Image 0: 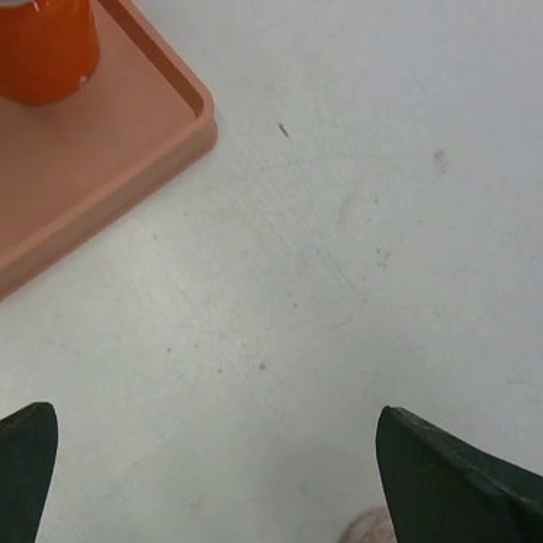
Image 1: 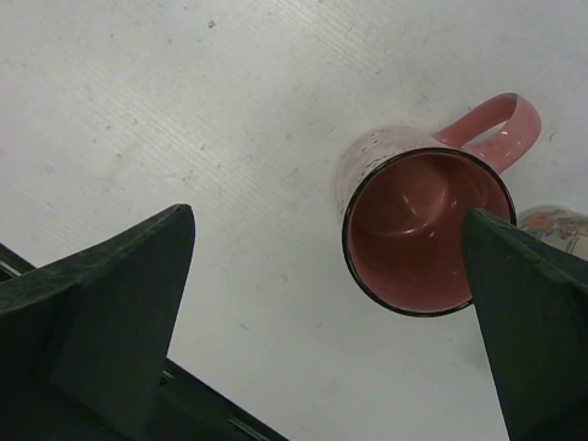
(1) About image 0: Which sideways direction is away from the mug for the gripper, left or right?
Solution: Right.
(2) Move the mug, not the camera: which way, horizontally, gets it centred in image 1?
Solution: Left.
